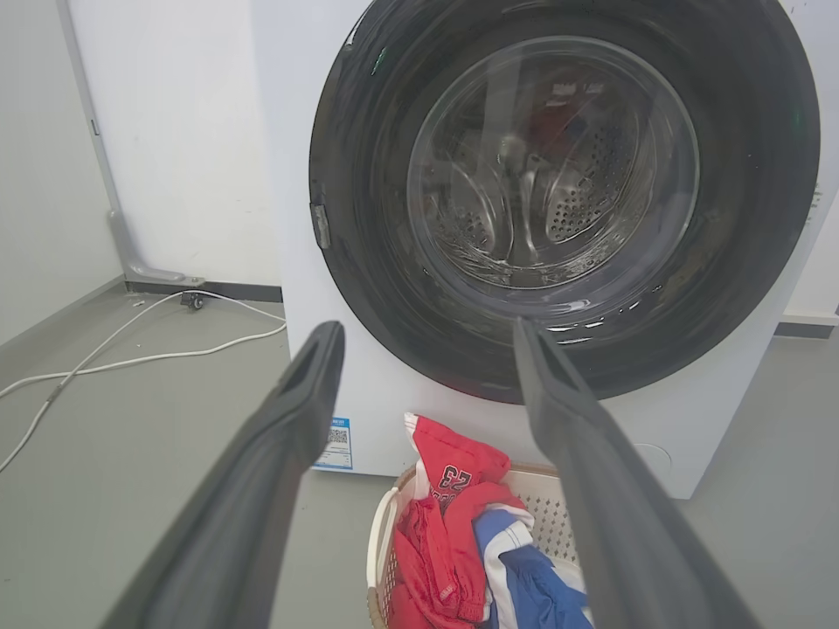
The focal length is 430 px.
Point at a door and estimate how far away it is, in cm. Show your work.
Pixel: (365, 219)
Edge pixels: (310, 202), (809, 202)
Span in pixels = 809 - 310 = 499 px
Actual span ~ 48.8 cm
Distance = focal length * actual span / span in pixels = 430 * 48.8 / 499 = 42.1 cm
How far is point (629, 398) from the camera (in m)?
0.574
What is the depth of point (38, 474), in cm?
68.2
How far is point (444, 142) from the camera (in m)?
0.461
